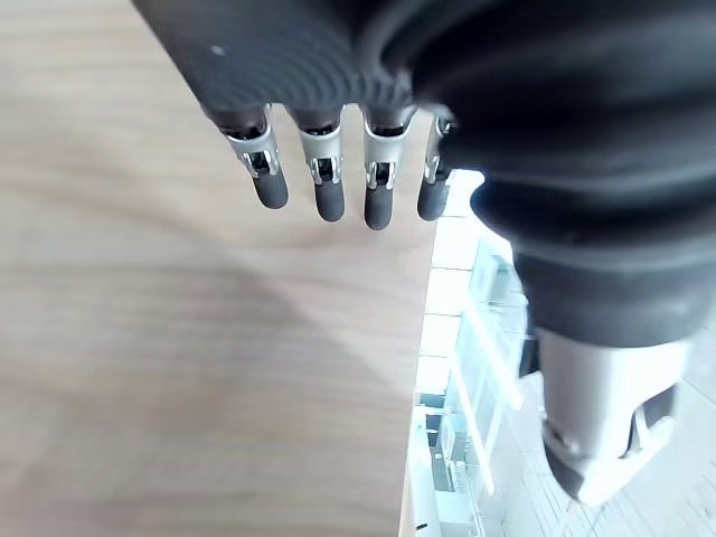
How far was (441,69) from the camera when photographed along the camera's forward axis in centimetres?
4.5

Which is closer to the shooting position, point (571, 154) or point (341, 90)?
point (571, 154)

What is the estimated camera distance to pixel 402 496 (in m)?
0.174

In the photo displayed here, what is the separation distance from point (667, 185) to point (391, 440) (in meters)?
0.164

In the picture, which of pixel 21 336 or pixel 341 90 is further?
pixel 21 336

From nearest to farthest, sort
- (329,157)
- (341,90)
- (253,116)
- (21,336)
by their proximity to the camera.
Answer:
(341,90) → (253,116) → (329,157) → (21,336)

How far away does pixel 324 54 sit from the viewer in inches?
2.01

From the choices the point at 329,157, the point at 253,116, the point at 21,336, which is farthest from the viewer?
the point at 21,336

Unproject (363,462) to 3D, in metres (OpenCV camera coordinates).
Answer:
(-0.002, 0.094, 0.174)

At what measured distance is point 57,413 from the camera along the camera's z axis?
18.1 cm

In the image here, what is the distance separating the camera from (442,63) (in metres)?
0.044

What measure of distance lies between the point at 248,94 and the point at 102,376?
0.594ft

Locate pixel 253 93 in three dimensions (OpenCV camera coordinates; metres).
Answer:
(-0.022, -0.036, 0.065)

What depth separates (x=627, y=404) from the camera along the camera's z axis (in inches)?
2.40

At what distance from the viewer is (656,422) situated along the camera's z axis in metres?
0.064

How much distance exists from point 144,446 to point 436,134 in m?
0.209

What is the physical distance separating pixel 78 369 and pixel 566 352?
0.222 meters

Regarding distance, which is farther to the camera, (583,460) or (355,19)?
(583,460)

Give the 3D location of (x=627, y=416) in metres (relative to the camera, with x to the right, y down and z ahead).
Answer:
(0.045, 0.024, 0.059)

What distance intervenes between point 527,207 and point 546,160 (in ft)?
0.035

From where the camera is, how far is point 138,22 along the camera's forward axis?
0.474 feet

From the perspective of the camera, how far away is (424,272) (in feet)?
0.502

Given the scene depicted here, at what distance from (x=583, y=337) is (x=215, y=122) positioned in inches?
3.72
